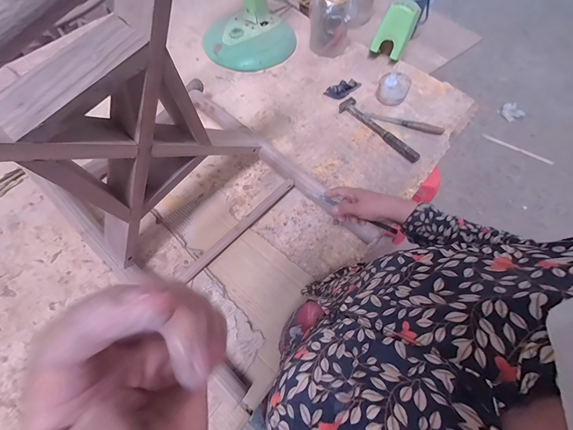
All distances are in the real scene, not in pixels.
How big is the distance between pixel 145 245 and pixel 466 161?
6.336ft

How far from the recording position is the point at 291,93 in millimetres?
851

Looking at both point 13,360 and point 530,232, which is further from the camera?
point 530,232

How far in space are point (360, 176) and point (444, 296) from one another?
522 mm

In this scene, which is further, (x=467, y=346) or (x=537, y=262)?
(x=537, y=262)

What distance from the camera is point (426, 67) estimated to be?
1.103 metres

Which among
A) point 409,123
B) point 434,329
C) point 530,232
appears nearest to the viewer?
point 434,329

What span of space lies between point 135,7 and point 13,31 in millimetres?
212

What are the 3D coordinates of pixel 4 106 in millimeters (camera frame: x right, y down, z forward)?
(-280, -108, 273)

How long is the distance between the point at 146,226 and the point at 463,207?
5.407 ft

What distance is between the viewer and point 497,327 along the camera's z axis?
17.5cm

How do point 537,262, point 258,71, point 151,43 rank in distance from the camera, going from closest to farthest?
point 537,262
point 151,43
point 258,71

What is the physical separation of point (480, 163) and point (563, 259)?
76.78 inches

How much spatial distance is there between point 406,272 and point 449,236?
22.8 cm

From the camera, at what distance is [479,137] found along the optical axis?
6.283ft

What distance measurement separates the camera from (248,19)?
919mm

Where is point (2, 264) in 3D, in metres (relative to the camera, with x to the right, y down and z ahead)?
(-0.606, 0.106, 0.585)

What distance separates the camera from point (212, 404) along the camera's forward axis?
484 mm

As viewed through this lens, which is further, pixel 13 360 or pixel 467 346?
pixel 13 360

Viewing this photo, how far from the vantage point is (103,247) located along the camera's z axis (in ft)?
1.811

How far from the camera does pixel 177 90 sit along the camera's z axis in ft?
1.211

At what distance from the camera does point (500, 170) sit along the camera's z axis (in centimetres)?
178.2

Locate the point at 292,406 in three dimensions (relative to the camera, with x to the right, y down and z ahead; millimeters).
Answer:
(4, 148, 212)
